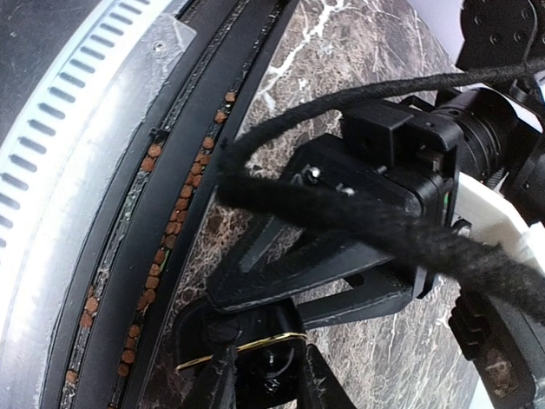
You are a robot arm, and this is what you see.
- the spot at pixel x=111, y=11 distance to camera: 14.5 centimetres
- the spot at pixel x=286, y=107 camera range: 21.9 centimetres
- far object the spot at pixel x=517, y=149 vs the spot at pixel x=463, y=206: The spot at pixel x=517, y=149
